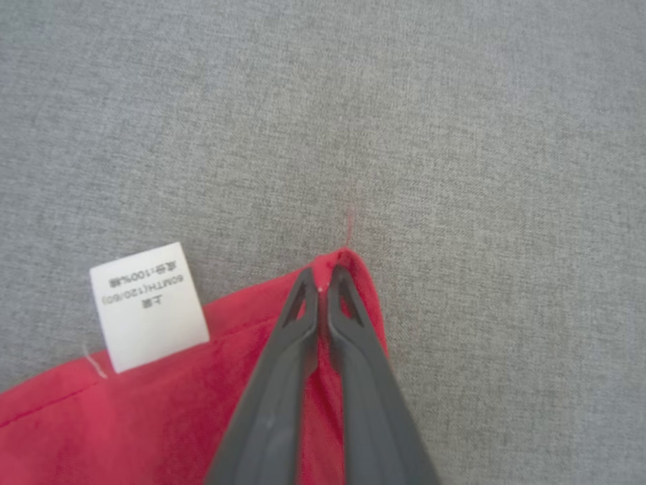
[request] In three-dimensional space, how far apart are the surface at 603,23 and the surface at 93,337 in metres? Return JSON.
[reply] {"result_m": 0.261}
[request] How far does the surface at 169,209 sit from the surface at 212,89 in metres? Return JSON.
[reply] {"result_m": 0.049}
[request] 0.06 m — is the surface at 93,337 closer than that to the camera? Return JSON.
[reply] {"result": false}
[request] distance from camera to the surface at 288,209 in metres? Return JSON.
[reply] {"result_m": 0.120}
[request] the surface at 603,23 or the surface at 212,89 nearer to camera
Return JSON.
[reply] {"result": "surface at 212,89"}
